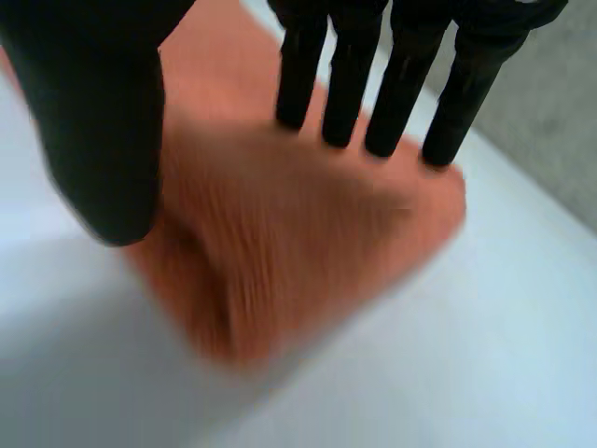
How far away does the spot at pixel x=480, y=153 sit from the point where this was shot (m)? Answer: 0.498 m
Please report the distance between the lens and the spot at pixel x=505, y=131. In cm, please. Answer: 57.7 cm
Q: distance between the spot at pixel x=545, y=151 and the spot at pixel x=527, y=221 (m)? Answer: 0.233 m
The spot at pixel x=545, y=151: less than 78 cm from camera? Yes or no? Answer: Yes
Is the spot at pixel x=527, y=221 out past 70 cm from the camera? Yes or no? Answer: No
